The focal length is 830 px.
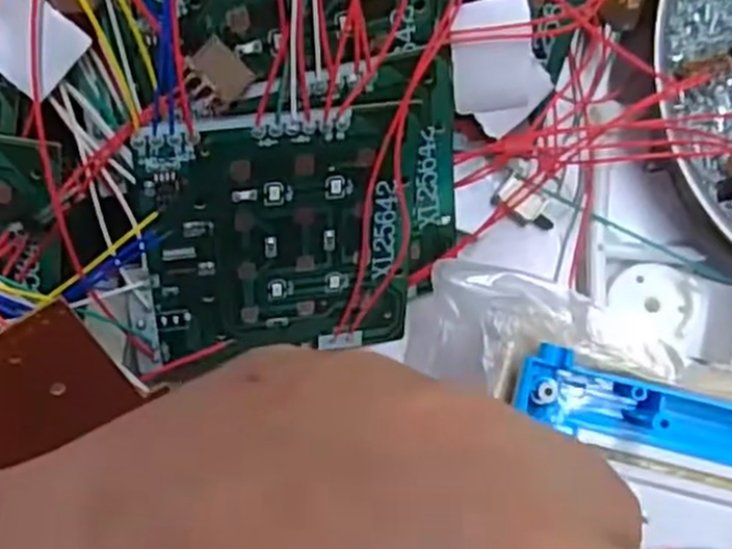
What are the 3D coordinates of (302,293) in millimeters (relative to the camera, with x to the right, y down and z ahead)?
(-17, 5, 219)

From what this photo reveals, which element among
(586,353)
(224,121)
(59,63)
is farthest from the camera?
(586,353)

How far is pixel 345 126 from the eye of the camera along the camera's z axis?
193 mm

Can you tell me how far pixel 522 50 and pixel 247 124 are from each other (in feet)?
0.237

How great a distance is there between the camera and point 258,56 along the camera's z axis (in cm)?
18.3

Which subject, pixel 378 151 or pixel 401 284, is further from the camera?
pixel 401 284

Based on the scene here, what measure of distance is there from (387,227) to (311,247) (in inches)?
0.80

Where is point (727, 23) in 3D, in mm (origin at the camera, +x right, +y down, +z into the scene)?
(99, -69, 232)

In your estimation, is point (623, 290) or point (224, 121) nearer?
point (224, 121)

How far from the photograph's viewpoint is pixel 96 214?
0.191 m

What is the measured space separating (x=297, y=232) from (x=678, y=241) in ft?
0.343

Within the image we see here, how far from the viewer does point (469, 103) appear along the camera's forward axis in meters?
0.214

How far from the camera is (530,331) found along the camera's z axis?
0.206 metres

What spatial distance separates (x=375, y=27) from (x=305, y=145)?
3.1 cm

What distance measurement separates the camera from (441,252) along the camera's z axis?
0.227m

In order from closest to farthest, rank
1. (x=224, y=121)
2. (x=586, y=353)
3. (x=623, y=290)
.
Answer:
1. (x=224, y=121)
2. (x=586, y=353)
3. (x=623, y=290)

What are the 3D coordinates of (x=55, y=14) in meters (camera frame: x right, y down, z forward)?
(-0.061, -0.051, 0.159)

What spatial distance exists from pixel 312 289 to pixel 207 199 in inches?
1.58

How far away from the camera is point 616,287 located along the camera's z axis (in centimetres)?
23.2

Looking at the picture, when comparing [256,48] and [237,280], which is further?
[237,280]

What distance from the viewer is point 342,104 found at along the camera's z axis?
190 mm

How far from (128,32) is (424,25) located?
6.7cm

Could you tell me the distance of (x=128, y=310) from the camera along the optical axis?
207mm
